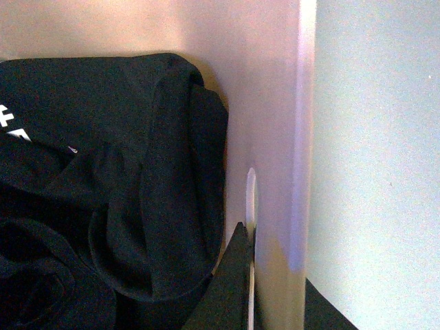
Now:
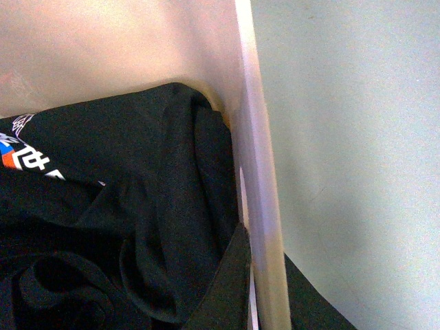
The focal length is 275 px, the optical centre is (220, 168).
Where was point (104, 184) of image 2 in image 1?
[75, 151]
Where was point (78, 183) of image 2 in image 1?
[45, 146]
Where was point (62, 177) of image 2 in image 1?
[27, 137]
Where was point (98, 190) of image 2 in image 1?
[70, 157]
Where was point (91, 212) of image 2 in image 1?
[59, 179]
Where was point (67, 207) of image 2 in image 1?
[31, 171]
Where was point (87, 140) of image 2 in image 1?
[67, 105]
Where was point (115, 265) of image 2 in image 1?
[77, 237]
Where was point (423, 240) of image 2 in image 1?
[361, 249]
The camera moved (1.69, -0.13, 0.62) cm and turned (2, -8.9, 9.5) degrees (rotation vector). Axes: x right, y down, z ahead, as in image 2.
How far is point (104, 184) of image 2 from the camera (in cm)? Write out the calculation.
In image 1: (75, 151)
Lens distortion: small
Corrected for the turn = (75, 151) rotated by (-2, 8.9, -9.5) degrees = (126, 181)
Shift in x = 126 − 104 = 22 px
Pixels from centre = 126 − 220 = -94 px
Depth = (focal length × move right − pixels from centre × move ahead) ÷ shift = (275 × 1.69 − (-94) × 0.62) ÷ 22 = (464.75 − (-58.28)) ÷ 22 = 523.03 ÷ 22 = 23.8 cm
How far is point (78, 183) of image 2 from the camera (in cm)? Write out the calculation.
In image 1: (45, 146)
Lens distortion: small
Corrected for the turn = (45, 146) rotated by (-2, 8.9, -9.5) degrees = (100, 180)
Shift in x = 100 − 78 = 22 px
Pixels from centre = 100 − 220 = -120 px
Depth = (focal length × move right − pixels from centre × move ahead) ÷ shift = (275 × 1.69 − (-120) × 0.62) ÷ 22 = (464.75 − (-74.4)) ÷ 22 = 539.15 ÷ 22 = 24.5 cm
